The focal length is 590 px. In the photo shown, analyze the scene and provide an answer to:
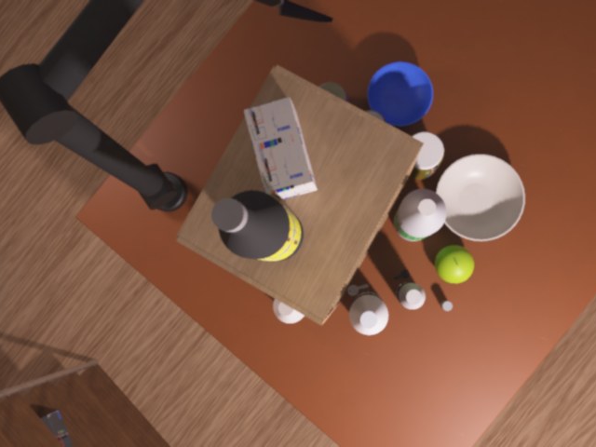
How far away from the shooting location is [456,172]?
4.304ft

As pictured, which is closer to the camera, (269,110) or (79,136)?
(269,110)

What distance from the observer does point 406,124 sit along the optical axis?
4.275 ft

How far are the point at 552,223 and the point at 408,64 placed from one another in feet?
1.58

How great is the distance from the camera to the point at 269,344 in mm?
1354

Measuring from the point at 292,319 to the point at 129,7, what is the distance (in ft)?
2.18

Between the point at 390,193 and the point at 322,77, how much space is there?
64.6 centimetres

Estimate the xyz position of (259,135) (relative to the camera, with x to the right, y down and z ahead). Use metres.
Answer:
(-0.050, -0.115, 0.775)

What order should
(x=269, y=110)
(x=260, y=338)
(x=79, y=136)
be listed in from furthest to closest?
(x=260, y=338)
(x=79, y=136)
(x=269, y=110)

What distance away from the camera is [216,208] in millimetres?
540

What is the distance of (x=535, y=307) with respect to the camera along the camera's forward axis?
1.29 meters

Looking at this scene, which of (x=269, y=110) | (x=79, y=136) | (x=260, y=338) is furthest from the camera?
(x=260, y=338)

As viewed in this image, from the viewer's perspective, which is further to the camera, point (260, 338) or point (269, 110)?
point (260, 338)

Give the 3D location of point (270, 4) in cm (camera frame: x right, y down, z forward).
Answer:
(-4.5, -35.9, 96.6)

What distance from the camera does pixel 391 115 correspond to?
135.8 centimetres

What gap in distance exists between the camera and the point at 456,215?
4.330 feet

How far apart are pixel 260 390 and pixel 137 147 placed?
1.08 metres

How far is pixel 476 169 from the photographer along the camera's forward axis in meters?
1.31

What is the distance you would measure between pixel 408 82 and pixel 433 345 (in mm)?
604

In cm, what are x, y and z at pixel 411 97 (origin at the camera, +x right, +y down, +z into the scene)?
(26.2, -29.2, 135.7)

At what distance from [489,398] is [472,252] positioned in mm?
322

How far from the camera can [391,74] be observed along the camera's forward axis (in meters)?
1.35
